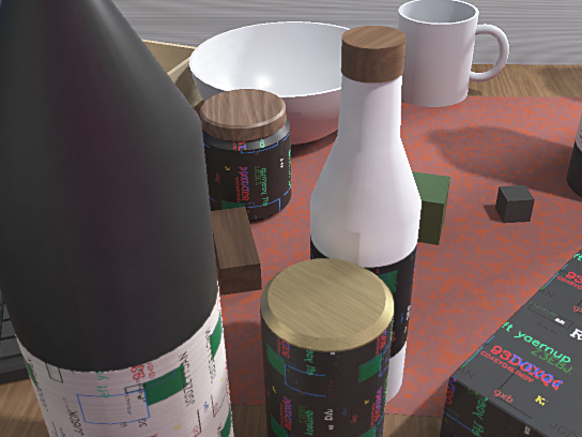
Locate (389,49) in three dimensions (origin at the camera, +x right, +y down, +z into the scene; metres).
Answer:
(0.045, -0.077, 0.314)

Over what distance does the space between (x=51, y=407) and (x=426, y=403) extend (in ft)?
0.804

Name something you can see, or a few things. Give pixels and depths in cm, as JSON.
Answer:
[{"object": "bowl", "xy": [278, 71], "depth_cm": 78.9}, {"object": "jar", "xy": [247, 152], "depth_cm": 55.3}, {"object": "can", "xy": [325, 373], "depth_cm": 32.4}, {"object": "mug", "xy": [443, 50], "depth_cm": 73.4}]

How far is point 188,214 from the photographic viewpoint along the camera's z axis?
24.5cm

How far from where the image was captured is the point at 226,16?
104.4 centimetres

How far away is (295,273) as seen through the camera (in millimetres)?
353

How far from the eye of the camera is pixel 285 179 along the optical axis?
59.2 cm

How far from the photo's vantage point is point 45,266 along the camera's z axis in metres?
0.228

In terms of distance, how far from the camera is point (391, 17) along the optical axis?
1.024m

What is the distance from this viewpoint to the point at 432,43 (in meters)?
0.730

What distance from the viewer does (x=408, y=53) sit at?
0.752 metres

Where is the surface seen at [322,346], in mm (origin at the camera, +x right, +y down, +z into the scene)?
(14, 58, 316)
